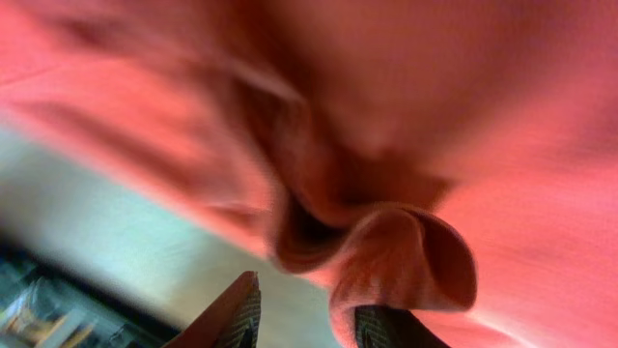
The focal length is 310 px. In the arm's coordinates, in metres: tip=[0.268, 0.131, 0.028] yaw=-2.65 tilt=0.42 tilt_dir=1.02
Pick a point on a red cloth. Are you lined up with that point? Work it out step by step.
Red cloth: at (324, 121)
Where the gripper would land: (343, 204)
Offset right in the image ≈ -0.008 m
Offset up in the image ≈ 0.036 m
Image right, in the arm's axes = (cos(yaw), sin(yaw)) = (cos(-2.65), sin(-2.65)) = (-0.882, -0.472)
Image up, in the arm's axes = (-sin(yaw), cos(yaw)) = (0.472, -0.882)
Move = offset right × image right + offset up × image up = -0.008 × (-0.882, -0.472) + 0.036 × (0.472, -0.882) = (0.024, -0.028) m
New position = tip + move = (0.268, 0.131) + (0.024, -0.028) = (0.292, 0.103) m
Distance to move = √(0.024² + (-0.028)²) = 0.037 m
Lined up (within 0.02 m)? 0.037 ≥ 0.02, so no
